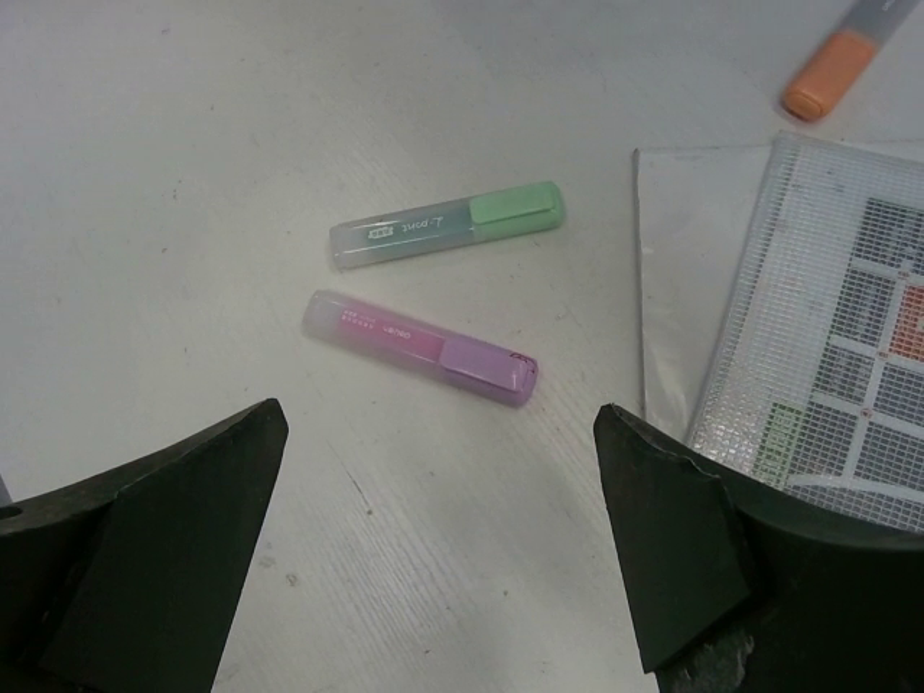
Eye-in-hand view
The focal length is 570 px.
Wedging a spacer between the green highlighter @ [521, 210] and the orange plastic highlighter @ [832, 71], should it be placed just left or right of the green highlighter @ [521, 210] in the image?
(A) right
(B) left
(A) right

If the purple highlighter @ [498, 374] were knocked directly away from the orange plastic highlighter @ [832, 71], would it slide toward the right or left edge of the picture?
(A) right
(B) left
(B) left

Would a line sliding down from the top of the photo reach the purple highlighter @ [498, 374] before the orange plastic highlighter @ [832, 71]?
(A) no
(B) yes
(A) no

